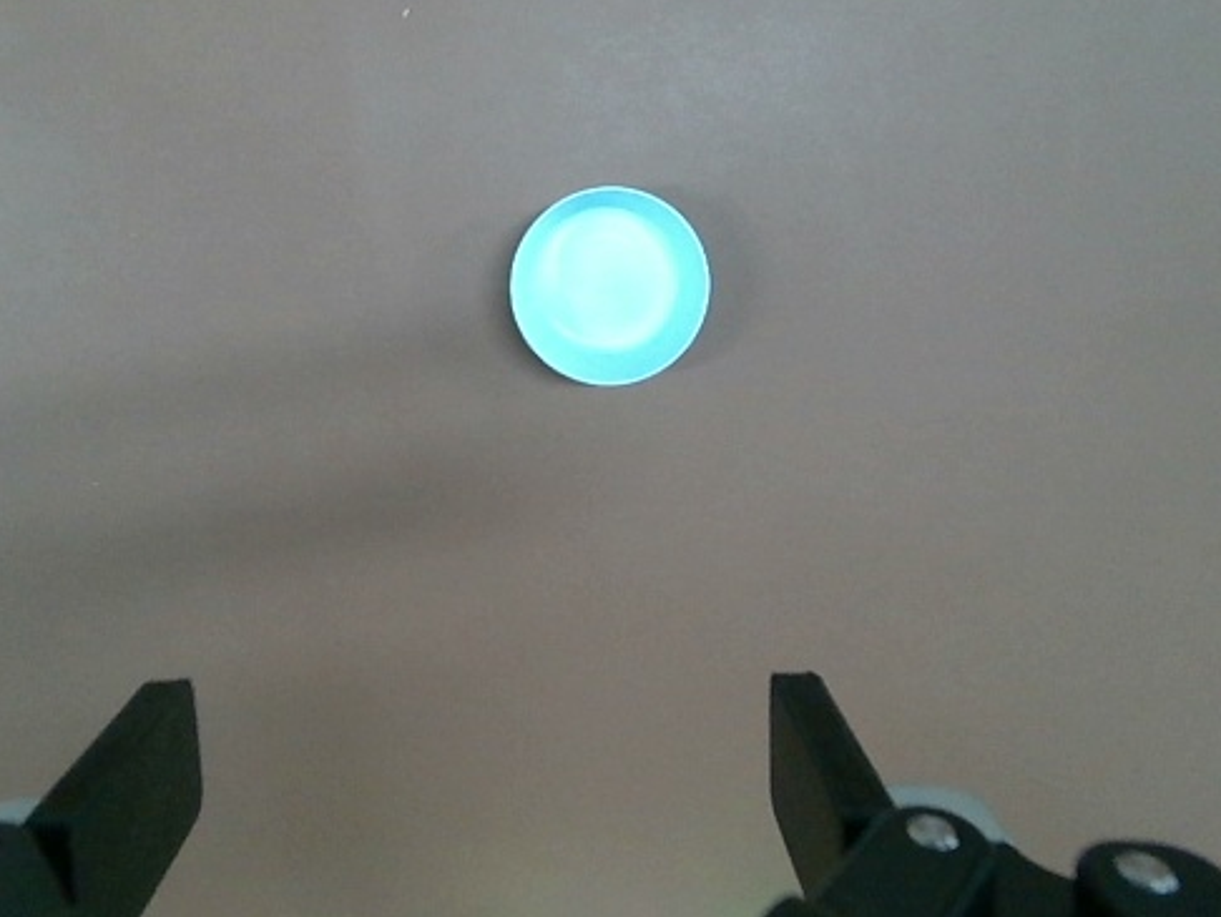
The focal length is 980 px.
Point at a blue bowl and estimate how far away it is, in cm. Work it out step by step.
Location: (611, 272)
Edges: (539, 356), (679, 215)
Apparent size = √((679 − 539)² + (356 − 215)²) = 199 px
Physical size ≈ 12.4 cm
Depth = focal length × physical size ÷ apparent size = 980 × 12.4 ÷ 199 = 61.1 cm
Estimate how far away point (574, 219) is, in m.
0.617
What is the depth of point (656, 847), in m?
0.689
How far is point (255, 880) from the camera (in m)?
0.693
